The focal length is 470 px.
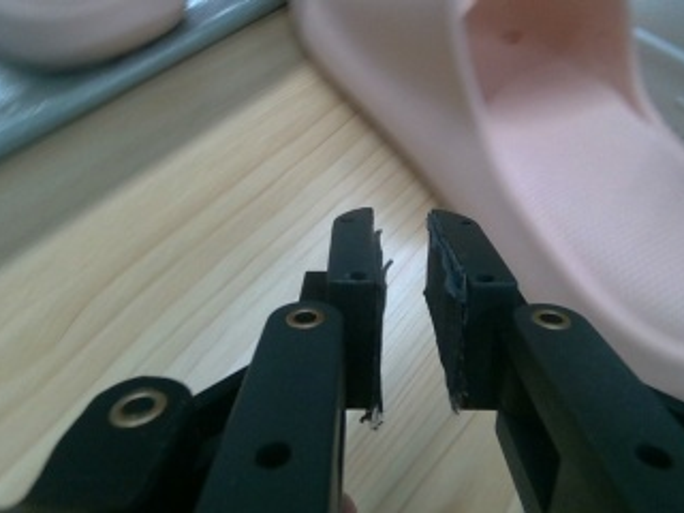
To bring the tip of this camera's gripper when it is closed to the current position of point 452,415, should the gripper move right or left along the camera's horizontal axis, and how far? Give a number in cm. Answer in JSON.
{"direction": "right", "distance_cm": 2.2}

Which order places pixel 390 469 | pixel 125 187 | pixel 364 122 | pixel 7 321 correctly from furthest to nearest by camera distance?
pixel 364 122
pixel 125 187
pixel 7 321
pixel 390 469

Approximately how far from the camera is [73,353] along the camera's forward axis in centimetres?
14.9

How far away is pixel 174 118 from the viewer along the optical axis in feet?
0.676

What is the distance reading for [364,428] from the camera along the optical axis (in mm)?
139

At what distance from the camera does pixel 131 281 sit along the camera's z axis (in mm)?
163

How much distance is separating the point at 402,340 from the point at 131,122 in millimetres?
148

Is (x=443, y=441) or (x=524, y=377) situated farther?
(x=443, y=441)

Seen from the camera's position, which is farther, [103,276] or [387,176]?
[387,176]

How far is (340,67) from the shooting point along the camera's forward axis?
20.6cm

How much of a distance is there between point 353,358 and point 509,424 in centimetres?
2.9

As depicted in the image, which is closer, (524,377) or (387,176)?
(524,377)

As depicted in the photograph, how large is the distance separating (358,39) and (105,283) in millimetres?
134

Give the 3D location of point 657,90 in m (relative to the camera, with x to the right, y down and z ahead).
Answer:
(0.146, -0.077, 0.204)

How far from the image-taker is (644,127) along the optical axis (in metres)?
0.173

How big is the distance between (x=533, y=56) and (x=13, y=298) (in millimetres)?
223

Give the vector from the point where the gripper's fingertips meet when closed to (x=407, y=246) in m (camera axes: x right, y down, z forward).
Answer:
(0.013, 0.001, 0.068)

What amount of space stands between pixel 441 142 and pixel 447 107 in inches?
0.50

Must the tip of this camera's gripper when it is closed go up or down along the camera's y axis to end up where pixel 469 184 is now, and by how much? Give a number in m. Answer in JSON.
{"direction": "up", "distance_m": 0.021}

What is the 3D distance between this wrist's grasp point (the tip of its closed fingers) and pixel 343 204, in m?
0.081

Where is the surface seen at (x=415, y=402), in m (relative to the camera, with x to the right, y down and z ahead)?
(0.023, 0.046, 0.144)

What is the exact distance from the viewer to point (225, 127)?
204 mm

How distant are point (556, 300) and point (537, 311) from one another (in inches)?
3.04

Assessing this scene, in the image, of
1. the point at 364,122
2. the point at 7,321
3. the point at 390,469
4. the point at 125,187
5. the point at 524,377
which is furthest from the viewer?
the point at 364,122

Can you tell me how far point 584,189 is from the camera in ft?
0.510

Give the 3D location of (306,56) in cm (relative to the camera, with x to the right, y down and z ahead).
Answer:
(-1.7, -10.0, 23.4)

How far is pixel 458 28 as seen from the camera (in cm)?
14.5
